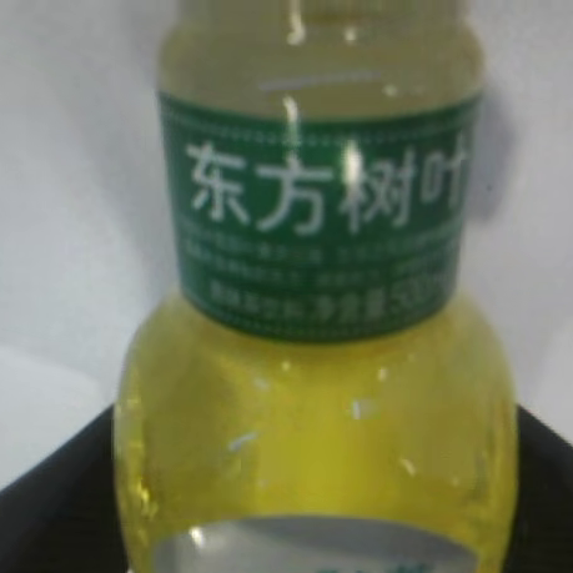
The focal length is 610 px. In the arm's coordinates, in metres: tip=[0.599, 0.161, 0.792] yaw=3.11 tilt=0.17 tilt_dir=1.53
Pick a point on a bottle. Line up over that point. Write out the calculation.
Bottle: at (330, 90)
Where the gripper would land: (312, 361)
Gap right in the image ≈ 0.002 m
Gap up in the image ≈ 0.063 m
Image right, in the arm's axes = (cos(yaw), sin(yaw)) = (cos(3.11), sin(3.11)) = (-1.000, 0.032)
Image up, in the arm's axes = (-sin(yaw), cos(yaw)) = (-0.032, -1.000)
Move = gap right × image right + gap up × image up = 0.002 × (-1.000, 0.032) + 0.063 × (-0.032, -1.000) = (-0.004, -0.063) m
Goal = tip + move = (0.599, 0.161) + (-0.004, -0.063) = (0.595, 0.098) m
Length of the move = √((-0.004)² + (-0.063)²) = 0.063 m
Lined up already (within 0.02 m)? 0.063 ≥ 0.02, so no
